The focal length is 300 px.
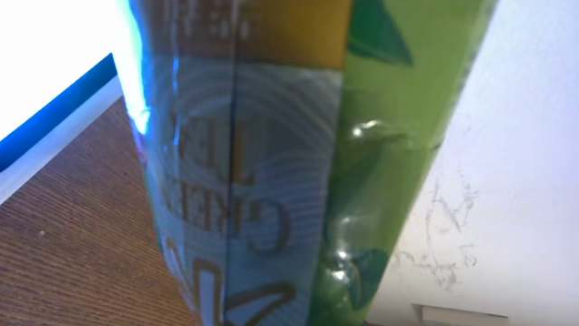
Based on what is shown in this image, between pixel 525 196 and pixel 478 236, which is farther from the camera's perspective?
pixel 478 236

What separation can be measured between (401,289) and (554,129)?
0.347m

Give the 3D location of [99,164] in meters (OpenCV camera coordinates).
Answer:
(-0.122, 0.001, 0.187)

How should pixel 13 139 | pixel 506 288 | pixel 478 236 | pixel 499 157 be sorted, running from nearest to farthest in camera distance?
1. pixel 13 139
2. pixel 499 157
3. pixel 478 236
4. pixel 506 288

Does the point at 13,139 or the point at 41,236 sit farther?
the point at 41,236

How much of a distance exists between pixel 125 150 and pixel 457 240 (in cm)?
30.4

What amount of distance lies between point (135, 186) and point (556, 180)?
28.7 centimetres

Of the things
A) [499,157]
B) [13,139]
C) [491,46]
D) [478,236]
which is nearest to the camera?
[13,139]

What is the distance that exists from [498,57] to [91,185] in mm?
237

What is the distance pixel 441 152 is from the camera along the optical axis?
7.84 inches

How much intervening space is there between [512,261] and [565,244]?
0.056 metres

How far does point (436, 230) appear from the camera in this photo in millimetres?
283

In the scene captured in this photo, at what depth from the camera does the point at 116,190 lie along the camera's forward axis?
0.196m

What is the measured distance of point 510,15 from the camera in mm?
127

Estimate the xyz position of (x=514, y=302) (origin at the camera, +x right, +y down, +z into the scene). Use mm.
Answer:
(293, 182, 383)

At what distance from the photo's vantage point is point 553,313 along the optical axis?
383 mm

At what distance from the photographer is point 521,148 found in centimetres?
18.2

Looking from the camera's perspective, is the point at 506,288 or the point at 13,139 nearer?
the point at 13,139

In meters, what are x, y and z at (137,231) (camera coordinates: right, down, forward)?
(-0.107, 0.049, 0.207)

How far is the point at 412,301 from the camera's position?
0.481 m

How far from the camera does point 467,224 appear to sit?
0.262m

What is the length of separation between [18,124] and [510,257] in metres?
0.380

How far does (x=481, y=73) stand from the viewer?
0.150 meters
